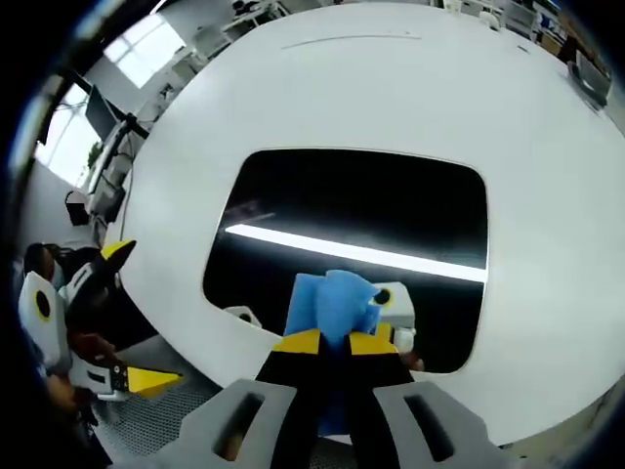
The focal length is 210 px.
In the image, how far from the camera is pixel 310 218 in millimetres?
158

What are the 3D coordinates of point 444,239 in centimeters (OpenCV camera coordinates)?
(8.4, 0.1, 12.6)

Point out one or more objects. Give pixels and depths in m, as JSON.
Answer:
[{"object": "blue cloth", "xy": [331, 298], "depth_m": 0.109}]

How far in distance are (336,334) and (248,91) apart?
366 mm

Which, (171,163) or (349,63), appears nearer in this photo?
(349,63)

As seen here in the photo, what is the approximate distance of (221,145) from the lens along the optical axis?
23.1 cm

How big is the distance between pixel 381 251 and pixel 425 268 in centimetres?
3.3

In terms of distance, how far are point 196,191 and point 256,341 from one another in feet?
0.626

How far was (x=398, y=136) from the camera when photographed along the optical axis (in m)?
0.163

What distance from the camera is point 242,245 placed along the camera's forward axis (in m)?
0.168

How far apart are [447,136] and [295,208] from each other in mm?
156

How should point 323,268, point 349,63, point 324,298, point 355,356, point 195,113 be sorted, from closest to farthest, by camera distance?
point 355,356 → point 324,298 → point 323,268 → point 349,63 → point 195,113

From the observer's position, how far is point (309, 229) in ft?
0.510

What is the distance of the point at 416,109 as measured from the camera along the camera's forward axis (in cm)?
16.7

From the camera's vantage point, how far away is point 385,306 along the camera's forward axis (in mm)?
119

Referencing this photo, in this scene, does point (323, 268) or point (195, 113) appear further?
point (195, 113)

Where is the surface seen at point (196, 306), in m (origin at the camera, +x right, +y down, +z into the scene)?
(-0.128, 0.068, 0.171)

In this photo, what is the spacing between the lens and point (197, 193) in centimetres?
21.5
